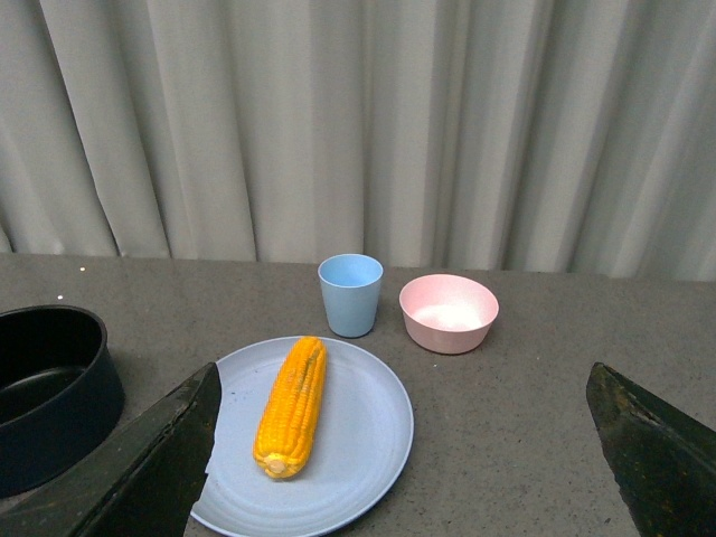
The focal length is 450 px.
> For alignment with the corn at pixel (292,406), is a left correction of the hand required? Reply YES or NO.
YES.
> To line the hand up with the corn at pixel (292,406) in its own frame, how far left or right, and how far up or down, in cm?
Left 6.7 centimetres / down 22.7 centimetres.
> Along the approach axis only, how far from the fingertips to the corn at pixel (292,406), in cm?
20.4 centimetres.
